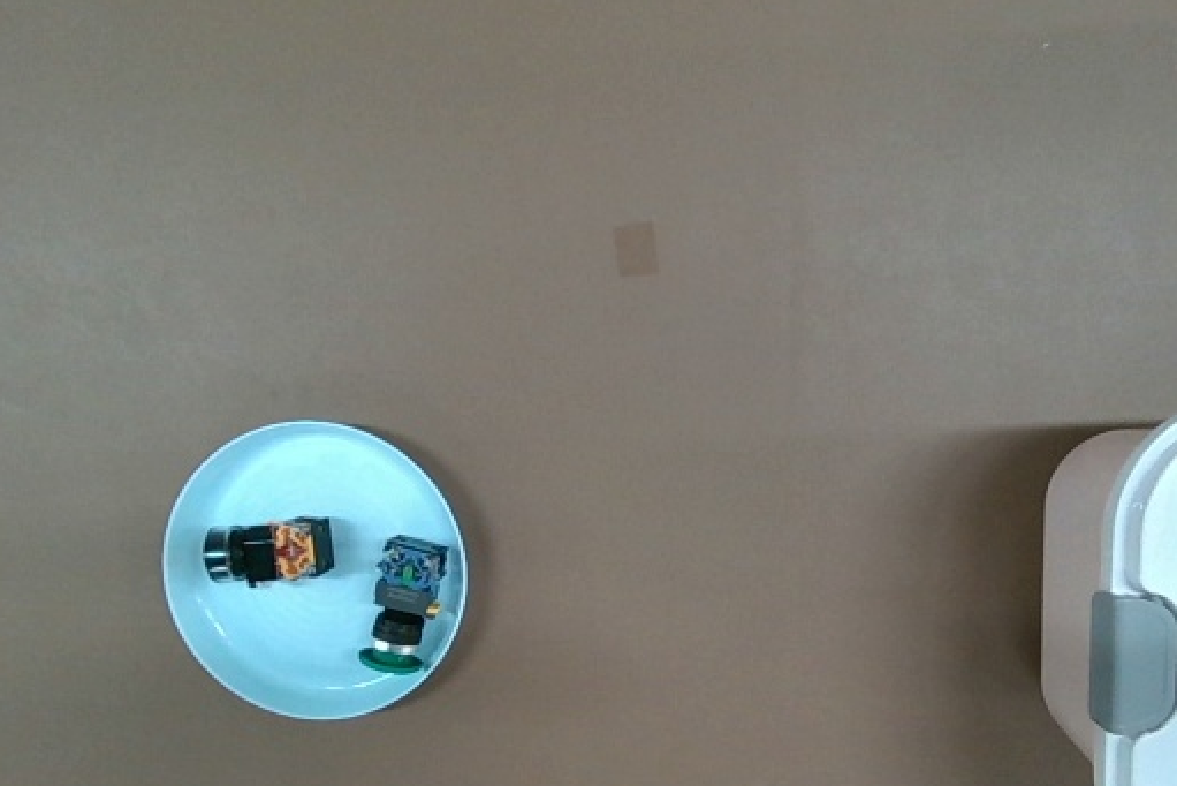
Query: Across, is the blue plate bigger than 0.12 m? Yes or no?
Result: yes
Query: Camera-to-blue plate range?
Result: 0.560 m
